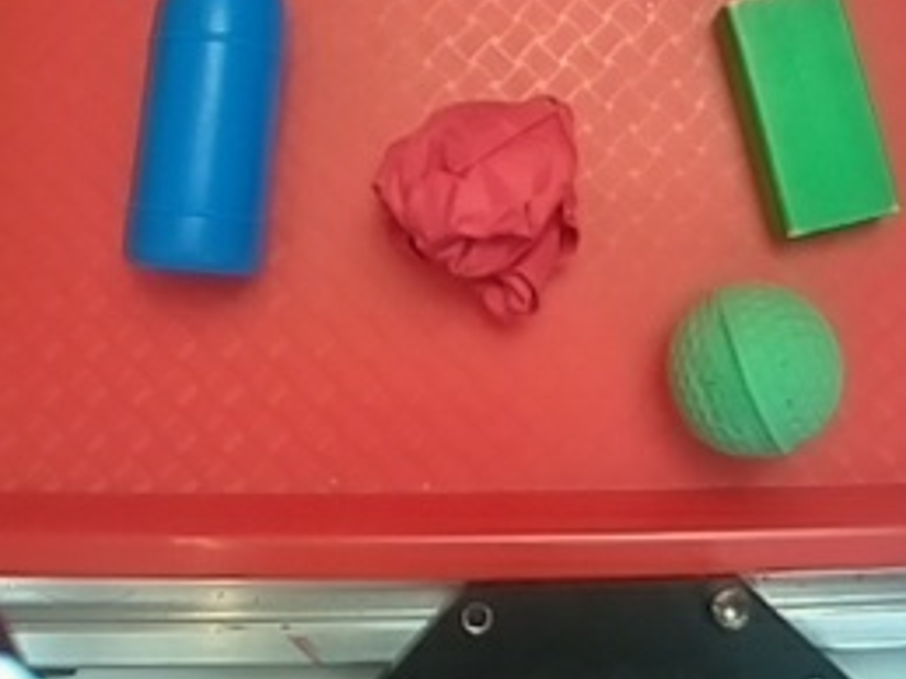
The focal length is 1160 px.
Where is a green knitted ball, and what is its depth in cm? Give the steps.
Location: (760, 369)
Opposite edges: (669, 371), (844, 371)
Apparent span = 844 - 669 = 175 px
Physical span: about 4.2 cm
Distance = focal length * physical span / apparent span = 1160 * 4.2 / 175 = 27.8 cm
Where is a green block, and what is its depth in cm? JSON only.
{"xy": [809, 110], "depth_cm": 29.6}
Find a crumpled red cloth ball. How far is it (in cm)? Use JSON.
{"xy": [484, 201], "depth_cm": 28.1}
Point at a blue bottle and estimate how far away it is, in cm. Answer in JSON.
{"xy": [211, 82], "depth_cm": 28.3}
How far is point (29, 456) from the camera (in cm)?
29.4
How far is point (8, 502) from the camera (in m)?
0.289
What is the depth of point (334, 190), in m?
0.305
